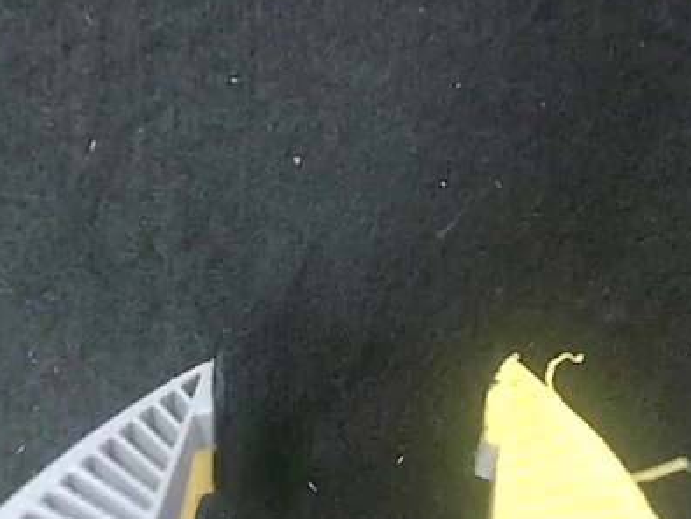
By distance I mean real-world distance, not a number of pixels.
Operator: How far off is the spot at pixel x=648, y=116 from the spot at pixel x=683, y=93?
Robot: I'd say 0.009 metres.
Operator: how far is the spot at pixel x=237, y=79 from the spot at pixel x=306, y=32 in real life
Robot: Approximately 0.016 metres.
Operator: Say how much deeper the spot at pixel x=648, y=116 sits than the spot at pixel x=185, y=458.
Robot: 0.051 metres, approximately.
